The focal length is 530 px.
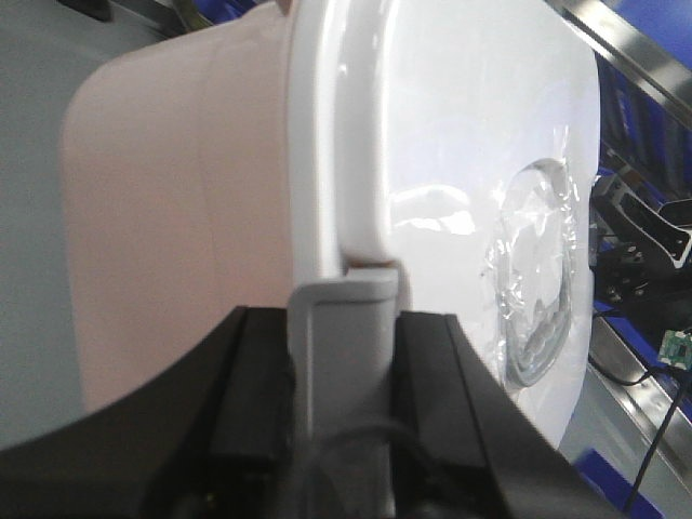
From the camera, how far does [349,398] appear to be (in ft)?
0.322

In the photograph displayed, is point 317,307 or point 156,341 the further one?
point 156,341

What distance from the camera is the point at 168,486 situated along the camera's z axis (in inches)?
2.48

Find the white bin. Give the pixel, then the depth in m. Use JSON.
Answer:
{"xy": [185, 216], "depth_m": 0.144}

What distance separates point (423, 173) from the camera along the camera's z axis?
12.3cm

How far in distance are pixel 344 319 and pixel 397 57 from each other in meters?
0.057

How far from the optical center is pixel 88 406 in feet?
0.631

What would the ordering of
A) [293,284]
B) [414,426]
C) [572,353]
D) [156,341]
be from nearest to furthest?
[414,426]
[293,284]
[156,341]
[572,353]

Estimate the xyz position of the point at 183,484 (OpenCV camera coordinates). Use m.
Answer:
(-0.019, 0.032, 0.069)

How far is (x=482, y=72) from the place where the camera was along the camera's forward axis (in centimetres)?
14.7

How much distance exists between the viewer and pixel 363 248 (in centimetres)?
10.9

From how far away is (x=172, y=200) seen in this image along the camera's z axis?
0.146 metres

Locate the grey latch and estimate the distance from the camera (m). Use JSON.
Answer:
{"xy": [344, 314], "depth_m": 0.098}

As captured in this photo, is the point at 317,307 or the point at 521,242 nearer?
the point at 317,307

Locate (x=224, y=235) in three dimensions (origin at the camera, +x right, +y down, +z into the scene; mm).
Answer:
(-27, 0, 133)

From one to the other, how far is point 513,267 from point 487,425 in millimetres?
112

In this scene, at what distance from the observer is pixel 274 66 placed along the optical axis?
11.4cm

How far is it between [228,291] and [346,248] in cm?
4.1

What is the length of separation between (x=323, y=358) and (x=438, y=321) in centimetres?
2.5
